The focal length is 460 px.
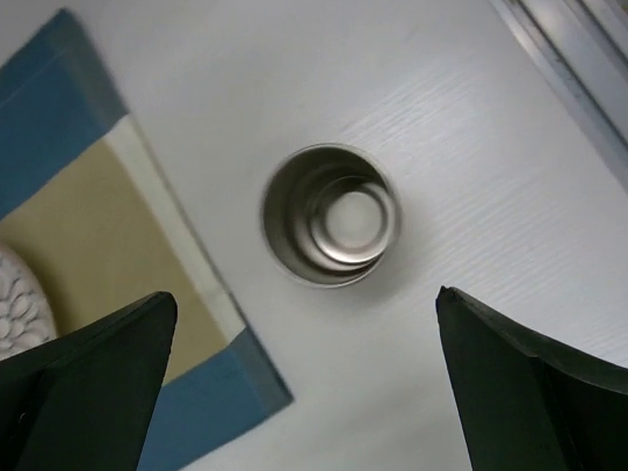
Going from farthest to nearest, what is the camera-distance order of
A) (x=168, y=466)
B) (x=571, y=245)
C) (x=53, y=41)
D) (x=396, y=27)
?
1. (x=53, y=41)
2. (x=168, y=466)
3. (x=396, y=27)
4. (x=571, y=245)

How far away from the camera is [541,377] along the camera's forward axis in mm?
79

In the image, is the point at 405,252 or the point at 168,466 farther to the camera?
the point at 168,466

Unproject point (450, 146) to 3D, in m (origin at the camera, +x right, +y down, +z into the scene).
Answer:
(0.092, -0.060, 0.307)

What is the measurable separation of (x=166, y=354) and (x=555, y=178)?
0.261 meters

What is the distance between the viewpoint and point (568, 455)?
0.070m

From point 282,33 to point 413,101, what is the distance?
0.110 meters

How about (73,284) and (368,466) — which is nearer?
(368,466)

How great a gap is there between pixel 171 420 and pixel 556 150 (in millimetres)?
342

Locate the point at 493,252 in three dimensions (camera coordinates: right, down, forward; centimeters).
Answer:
(11.9, 1.1, 30.0)

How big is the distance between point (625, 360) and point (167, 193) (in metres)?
0.338

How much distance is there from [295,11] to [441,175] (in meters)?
0.161

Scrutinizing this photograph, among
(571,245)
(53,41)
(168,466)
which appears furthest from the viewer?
(53,41)

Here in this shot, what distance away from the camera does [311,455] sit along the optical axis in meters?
0.332

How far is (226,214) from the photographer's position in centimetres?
34.8

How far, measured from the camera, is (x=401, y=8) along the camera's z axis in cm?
31.5

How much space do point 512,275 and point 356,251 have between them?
0.342 feet

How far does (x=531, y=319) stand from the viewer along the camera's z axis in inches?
11.59

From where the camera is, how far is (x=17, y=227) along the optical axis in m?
0.396

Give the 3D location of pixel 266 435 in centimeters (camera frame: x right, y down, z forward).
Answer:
(-3.6, 15.0, 34.1)

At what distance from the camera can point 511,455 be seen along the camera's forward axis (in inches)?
3.59

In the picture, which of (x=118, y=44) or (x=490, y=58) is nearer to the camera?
(x=490, y=58)

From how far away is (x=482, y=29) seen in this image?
0.301 metres
